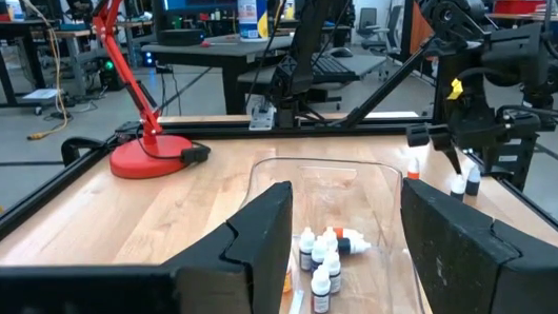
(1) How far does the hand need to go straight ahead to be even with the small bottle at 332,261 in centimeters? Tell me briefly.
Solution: 18.7 cm or so.
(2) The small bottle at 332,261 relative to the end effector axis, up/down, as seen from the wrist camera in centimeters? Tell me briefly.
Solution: Looks like 19.3 cm down.
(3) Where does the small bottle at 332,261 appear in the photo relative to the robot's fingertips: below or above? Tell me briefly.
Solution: The small bottle at 332,261 appears below the robot's fingertips in the photo.
